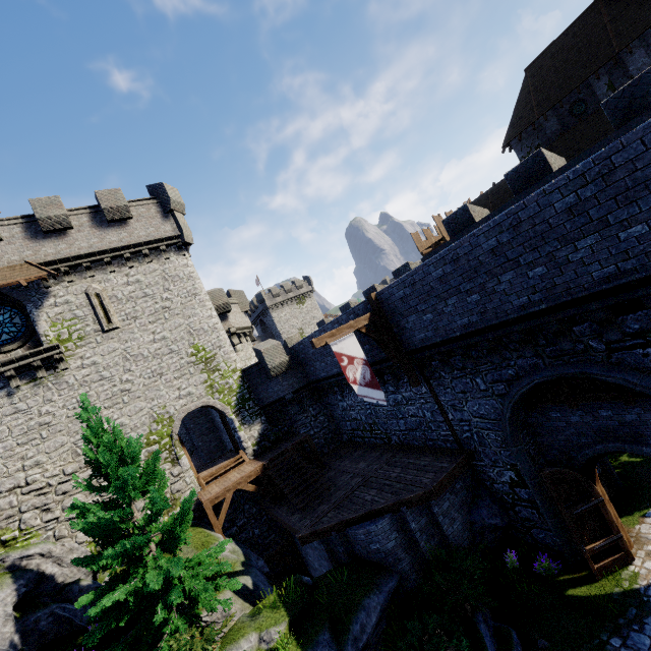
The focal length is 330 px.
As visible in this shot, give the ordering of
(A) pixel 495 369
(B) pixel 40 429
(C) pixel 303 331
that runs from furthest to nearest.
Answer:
(C) pixel 303 331, (B) pixel 40 429, (A) pixel 495 369

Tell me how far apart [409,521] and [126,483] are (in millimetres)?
9150

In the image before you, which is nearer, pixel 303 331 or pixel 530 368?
pixel 530 368

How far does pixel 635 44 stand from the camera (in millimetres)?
23484

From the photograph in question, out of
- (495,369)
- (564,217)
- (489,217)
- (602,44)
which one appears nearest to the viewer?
(564,217)

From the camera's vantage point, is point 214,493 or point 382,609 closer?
point 382,609

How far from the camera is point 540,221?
7523mm

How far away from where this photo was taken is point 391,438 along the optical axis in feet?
54.1

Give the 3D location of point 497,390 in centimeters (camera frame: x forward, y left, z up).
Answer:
(1059, -561, -210)

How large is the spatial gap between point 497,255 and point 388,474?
969cm

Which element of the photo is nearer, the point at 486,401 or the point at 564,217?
the point at 564,217

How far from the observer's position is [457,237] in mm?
13211

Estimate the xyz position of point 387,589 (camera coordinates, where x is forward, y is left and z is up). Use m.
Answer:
(10.35, -1.96, -8.39)

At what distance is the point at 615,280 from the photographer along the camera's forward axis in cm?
682

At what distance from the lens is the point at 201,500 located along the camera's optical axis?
51.6ft

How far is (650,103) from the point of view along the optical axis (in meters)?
8.38

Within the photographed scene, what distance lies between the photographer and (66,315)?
17.0 m

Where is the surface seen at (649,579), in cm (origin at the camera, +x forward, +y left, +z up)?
(925, -921, -721)

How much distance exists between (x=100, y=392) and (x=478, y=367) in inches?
702

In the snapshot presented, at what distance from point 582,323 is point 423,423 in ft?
25.3

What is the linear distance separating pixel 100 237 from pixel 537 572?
980 inches

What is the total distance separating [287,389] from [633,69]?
112 ft

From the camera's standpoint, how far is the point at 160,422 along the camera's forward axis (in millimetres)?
17562
